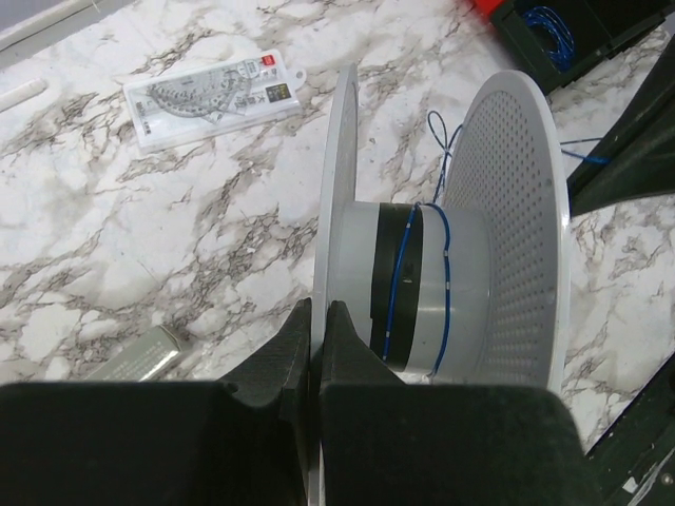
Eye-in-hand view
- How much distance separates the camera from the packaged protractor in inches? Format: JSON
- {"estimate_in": 17.5}
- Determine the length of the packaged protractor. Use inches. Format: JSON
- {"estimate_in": 7.5}
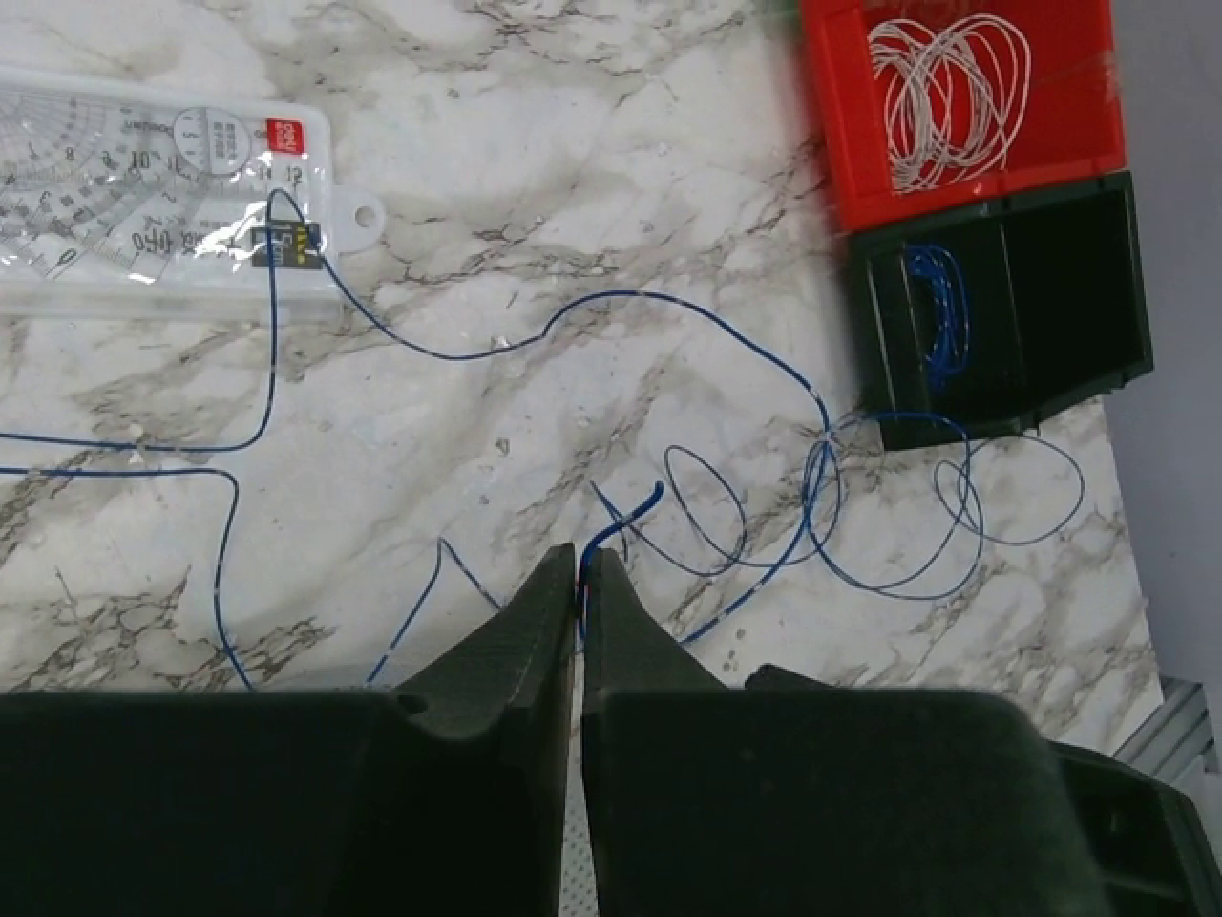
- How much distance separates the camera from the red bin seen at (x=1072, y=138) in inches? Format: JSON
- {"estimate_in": 17.4}
